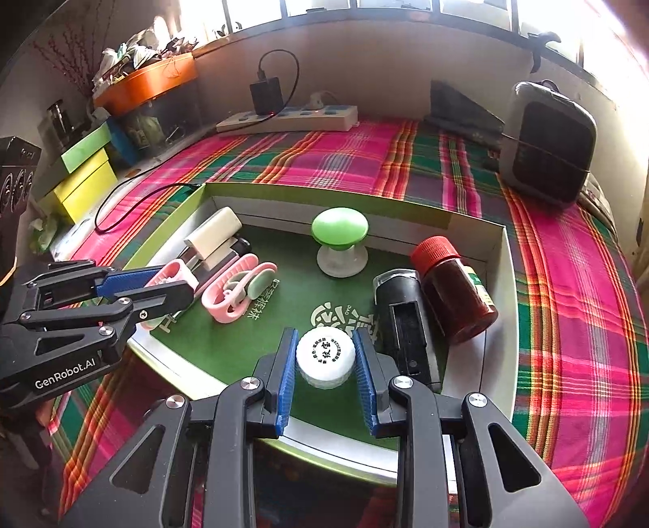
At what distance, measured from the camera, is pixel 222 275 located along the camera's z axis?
0.148 meters

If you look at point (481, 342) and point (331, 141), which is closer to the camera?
point (481, 342)

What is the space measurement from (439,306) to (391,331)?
3.1 cm

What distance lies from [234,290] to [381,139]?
28.8 cm

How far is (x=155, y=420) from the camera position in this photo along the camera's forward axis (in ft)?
0.173

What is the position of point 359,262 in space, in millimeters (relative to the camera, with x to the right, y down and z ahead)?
(24, -6, 161)

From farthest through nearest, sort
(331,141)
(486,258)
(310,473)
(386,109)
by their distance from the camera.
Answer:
(386,109) → (331,141) → (486,258) → (310,473)

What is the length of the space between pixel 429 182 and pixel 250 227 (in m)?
0.180

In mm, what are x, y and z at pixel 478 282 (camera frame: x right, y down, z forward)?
(81, 5, 111)

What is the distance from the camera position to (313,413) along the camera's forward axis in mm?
110

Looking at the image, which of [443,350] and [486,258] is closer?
[443,350]

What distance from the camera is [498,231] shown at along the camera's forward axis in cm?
12.9

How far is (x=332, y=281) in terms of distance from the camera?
159 millimetres

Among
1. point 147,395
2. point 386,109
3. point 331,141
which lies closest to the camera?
point 147,395

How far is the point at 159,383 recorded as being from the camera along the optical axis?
0.124 m

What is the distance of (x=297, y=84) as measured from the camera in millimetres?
389

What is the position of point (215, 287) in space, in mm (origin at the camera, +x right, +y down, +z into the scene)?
(-67, 9, 145)

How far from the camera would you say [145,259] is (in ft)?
0.521

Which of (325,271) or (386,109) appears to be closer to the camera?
(325,271)

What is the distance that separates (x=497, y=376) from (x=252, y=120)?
466 millimetres

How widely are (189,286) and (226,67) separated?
21.51 inches

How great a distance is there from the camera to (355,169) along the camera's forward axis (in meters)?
0.249
